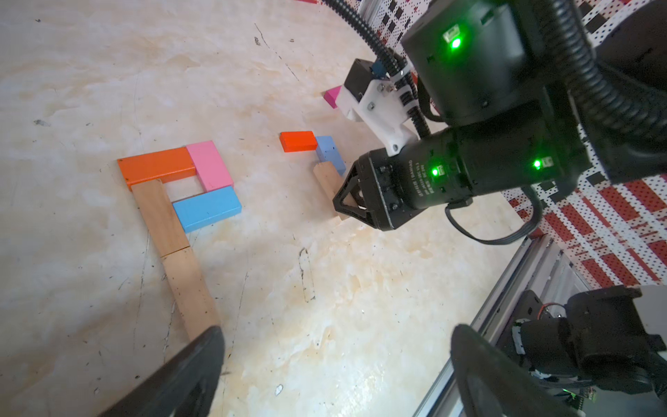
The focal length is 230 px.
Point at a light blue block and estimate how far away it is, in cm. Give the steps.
Location: (209, 207)
Opposite edges: (203, 193), (213, 223)
Span in the image = √((213 − 203)² + (223 − 193)²) = 32 px
True span ≈ 3.1 cm
Depth = focal length × true span ÷ span in the image = 230 × 3.1 ÷ 32 = 22.3 cm
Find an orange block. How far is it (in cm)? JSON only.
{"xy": [170, 165], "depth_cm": 24.4}
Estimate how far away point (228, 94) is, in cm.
33.9
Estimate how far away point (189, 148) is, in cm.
26.1
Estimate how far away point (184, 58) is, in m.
0.335
